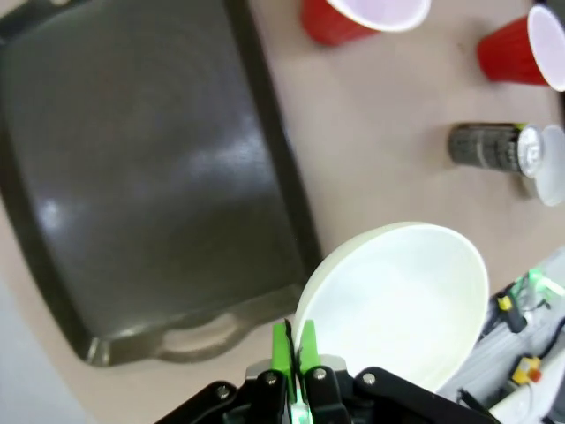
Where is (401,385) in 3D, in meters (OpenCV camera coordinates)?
(0.038, 0.050, 0.083)

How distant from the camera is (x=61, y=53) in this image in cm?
21.5

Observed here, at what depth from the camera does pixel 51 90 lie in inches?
8.69

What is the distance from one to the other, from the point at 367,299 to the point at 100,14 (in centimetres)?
31.3

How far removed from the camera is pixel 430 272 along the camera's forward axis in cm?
15.3

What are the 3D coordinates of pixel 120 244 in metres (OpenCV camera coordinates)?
(-0.145, 0.024, 0.275)

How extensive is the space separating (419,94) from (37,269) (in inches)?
17.56

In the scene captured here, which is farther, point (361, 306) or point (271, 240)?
point (271, 240)

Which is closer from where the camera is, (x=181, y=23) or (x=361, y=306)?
(x=361, y=306)

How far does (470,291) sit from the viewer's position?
0.149 meters

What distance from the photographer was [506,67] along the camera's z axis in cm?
26.9

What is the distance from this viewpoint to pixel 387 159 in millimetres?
332

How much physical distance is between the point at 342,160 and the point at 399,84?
11.0cm

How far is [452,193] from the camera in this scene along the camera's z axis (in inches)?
13.94

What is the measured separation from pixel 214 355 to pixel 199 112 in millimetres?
257

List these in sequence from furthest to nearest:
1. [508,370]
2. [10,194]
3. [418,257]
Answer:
[508,370] > [10,194] > [418,257]

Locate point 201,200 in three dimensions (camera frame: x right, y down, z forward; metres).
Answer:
(-0.068, -0.017, 0.289)

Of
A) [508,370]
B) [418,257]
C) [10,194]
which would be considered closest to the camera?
[418,257]

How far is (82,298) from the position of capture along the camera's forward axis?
0.272 m

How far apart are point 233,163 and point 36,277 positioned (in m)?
0.231

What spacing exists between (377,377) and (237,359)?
28.9 centimetres

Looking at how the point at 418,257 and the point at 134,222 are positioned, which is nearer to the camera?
the point at 418,257

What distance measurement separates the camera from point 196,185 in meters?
0.284
